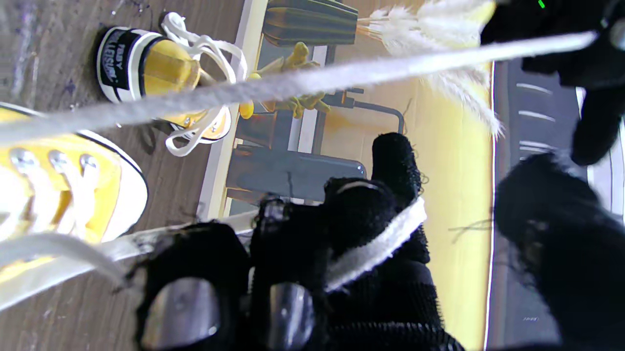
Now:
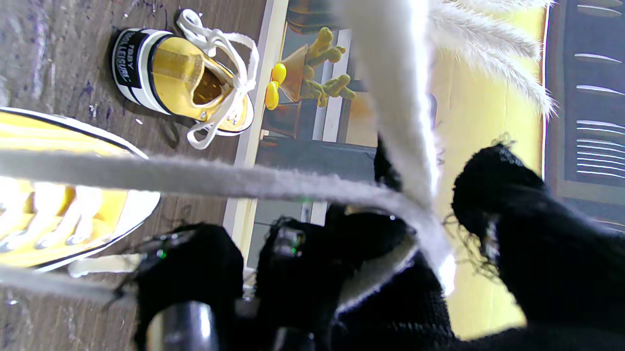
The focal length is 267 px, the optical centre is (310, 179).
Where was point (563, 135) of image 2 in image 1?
[509, 153]
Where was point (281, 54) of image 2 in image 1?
[256, 64]
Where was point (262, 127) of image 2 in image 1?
[236, 136]
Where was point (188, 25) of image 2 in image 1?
[173, 28]
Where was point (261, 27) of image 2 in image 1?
[237, 35]
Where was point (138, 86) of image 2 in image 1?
[126, 87]
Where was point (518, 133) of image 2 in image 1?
[473, 149]
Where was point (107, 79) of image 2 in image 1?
[90, 77]
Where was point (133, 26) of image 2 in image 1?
[120, 24]
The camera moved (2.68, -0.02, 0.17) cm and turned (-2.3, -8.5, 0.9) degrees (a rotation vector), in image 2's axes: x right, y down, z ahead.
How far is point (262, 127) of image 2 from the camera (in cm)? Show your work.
In image 1: (236, 136)
Lens distortion: small
Without the rotation = (236, 136) rotated by (2.3, 8.5, -0.9) degrees = (276, 127)
Parallax in x = 276 - 262 = 14 px
Pixels from centre = 276 - 310 = -34 px
Depth = (focal length × move right - pixels from centre × move ahead) / parallax = (267 × 2.68 - (-34) × 0.17) / 14 = (715.56 - (-5.78)) / 14 = 721.34 / 14 = 51.5 cm
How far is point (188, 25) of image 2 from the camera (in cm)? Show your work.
In image 1: (173, 28)
Lens distortion: small
Without the rotation = (173, 28) rotated by (2.3, 8.5, -0.9) degrees = (215, 25)
Parallax in x = 215 - 188 = 27 px
Pixels from centre = 215 - 310 = -95 px
Depth = (focal length × move right - pixels from centre × move ahead) / parallax = (267 × 2.68 - (-95) × 0.17) / 27 = (715.56 - (-16.15)) / 27 = 731.71 / 27 = 27.1 cm
